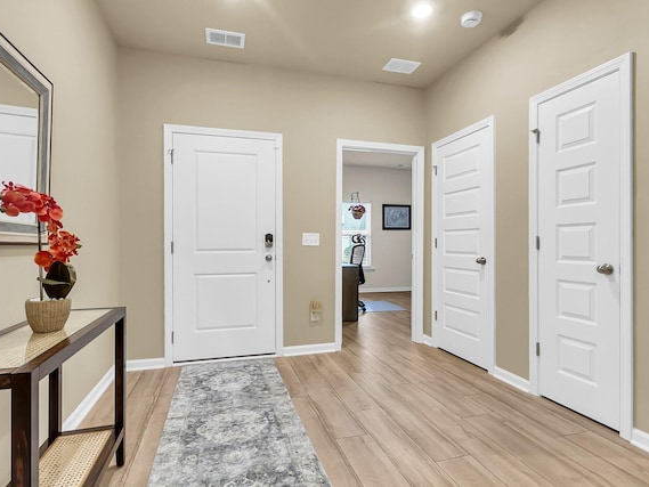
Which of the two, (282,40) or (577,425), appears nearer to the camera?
(577,425)

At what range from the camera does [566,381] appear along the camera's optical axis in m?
2.40

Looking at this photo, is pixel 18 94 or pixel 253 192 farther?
pixel 253 192

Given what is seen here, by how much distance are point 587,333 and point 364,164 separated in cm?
607

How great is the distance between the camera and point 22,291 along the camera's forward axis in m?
1.53

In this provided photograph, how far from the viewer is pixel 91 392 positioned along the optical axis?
2.41 meters

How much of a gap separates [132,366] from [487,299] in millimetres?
3079

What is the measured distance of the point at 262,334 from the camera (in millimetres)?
3439

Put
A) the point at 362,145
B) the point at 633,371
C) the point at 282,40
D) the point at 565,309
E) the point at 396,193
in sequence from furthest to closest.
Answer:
1. the point at 396,193
2. the point at 362,145
3. the point at 282,40
4. the point at 565,309
5. the point at 633,371

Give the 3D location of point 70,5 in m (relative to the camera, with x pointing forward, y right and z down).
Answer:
(2.07, -1.47, -1.38)

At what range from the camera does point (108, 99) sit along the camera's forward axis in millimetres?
2829

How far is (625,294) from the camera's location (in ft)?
6.69

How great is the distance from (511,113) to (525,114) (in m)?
0.14

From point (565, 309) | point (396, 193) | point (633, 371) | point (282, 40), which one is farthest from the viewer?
point (396, 193)

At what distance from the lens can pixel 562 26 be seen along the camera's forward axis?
2431 mm

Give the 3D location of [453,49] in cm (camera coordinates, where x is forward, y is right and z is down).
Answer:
(321, 113, -170)

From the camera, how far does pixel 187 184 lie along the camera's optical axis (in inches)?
127

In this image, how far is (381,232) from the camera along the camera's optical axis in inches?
321

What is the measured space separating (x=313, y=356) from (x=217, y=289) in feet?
3.68

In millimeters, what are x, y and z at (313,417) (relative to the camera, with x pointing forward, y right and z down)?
(2278, -74, 1096)

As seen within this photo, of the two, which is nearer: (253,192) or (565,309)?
(565,309)

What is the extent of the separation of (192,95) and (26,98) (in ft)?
6.08

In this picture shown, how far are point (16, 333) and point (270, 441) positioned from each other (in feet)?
4.33
